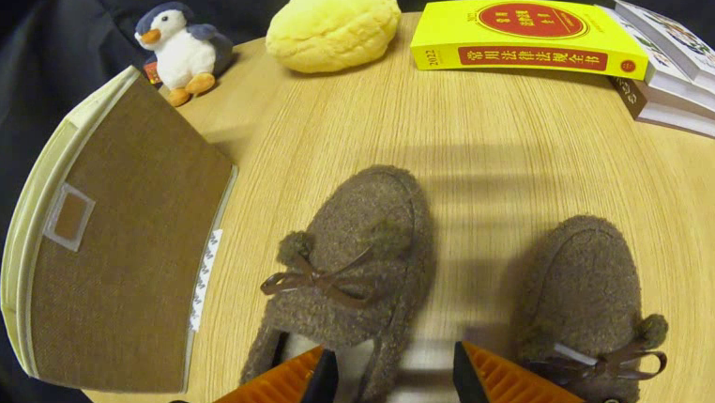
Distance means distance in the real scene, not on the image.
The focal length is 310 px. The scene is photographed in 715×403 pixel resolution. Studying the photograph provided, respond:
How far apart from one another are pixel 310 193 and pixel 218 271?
4.86 inches

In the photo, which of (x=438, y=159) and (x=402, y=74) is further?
(x=402, y=74)

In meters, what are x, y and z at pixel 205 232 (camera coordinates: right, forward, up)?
(-0.150, 0.277, -0.031)

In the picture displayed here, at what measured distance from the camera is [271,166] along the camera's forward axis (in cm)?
31.8

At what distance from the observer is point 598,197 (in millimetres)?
200

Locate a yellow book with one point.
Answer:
(528, 35)

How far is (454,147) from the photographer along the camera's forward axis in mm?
264

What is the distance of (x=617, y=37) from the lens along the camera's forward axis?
20.7 centimetres

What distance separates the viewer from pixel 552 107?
25.6 centimetres

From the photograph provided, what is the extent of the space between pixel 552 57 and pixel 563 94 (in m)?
0.049

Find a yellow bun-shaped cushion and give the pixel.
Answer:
(333, 27)

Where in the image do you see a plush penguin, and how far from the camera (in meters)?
(181, 52), 0.392 meters

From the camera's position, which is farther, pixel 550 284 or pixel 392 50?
pixel 392 50

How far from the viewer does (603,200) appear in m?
0.197

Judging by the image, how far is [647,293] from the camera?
14.6cm

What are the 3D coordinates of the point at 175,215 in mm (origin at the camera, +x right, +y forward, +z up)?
(-160, 237, -10)

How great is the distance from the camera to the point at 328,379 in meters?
0.114

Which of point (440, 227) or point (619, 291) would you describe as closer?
point (619, 291)

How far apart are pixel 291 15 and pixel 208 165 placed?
0.709ft

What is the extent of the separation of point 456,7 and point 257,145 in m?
0.345

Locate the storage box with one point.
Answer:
(115,251)
